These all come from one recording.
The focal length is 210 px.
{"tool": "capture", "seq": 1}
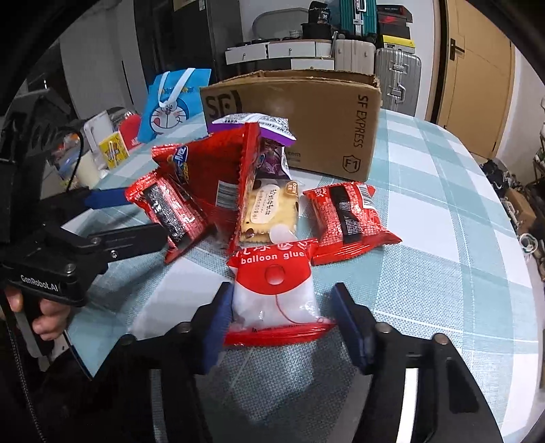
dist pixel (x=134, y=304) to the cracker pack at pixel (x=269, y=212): 13.2cm
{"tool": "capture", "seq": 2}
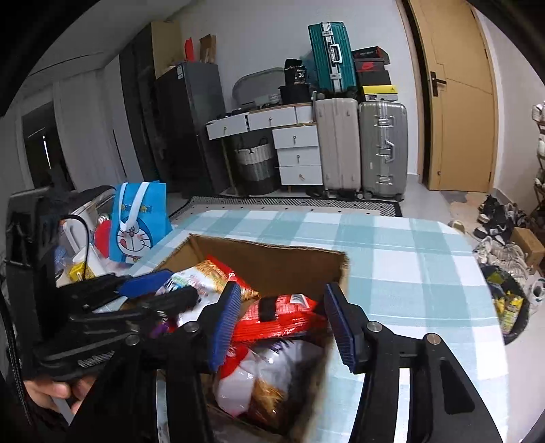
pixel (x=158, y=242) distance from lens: 51.7cm
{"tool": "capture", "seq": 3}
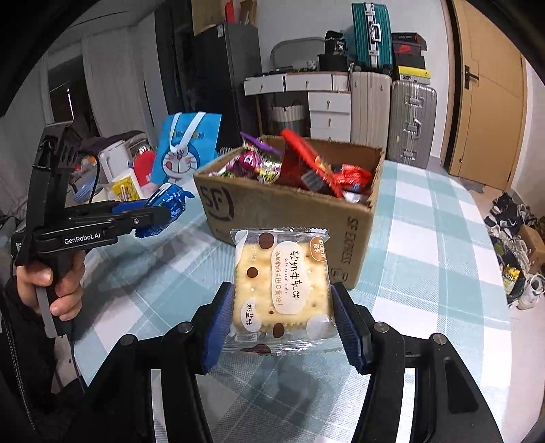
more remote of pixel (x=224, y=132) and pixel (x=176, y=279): pixel (x=224, y=132)
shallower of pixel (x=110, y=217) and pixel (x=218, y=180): pixel (x=110, y=217)
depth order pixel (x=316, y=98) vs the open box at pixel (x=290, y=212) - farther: pixel (x=316, y=98)
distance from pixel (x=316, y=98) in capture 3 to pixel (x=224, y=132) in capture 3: 107.2cm
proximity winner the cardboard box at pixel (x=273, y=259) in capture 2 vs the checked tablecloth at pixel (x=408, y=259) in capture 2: the cardboard box
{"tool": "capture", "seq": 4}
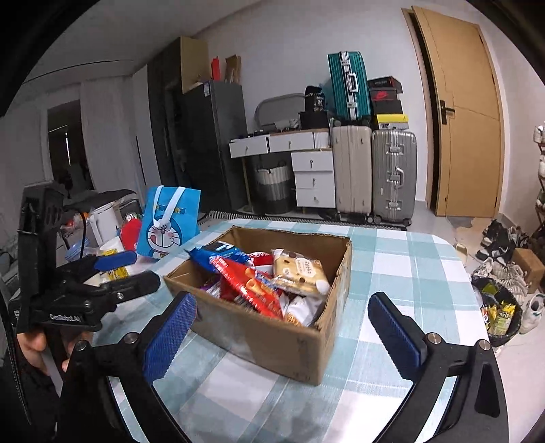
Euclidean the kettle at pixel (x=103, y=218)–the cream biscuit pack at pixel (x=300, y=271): 99.4cm
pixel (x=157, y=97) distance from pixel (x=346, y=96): 247.4cm
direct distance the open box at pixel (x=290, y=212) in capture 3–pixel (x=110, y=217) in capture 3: 15.8cm
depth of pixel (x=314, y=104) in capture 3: 146.3cm
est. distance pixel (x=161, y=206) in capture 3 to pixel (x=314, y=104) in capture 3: 168.9cm
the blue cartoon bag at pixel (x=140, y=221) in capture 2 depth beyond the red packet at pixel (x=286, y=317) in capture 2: 34.5cm
